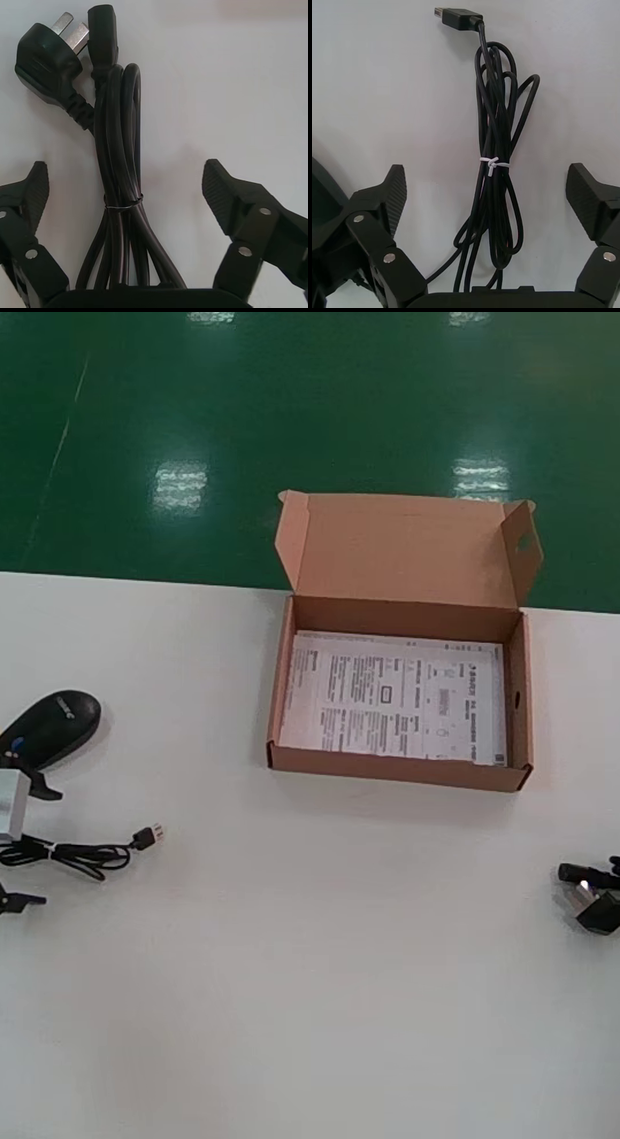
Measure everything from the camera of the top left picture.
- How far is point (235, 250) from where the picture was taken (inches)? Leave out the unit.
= 3.5
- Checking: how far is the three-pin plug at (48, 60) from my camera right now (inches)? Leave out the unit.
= 5.6
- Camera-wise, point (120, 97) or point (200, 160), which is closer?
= point (120, 97)
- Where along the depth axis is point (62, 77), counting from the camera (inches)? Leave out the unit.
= 5.8
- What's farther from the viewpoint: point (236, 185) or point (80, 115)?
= point (80, 115)
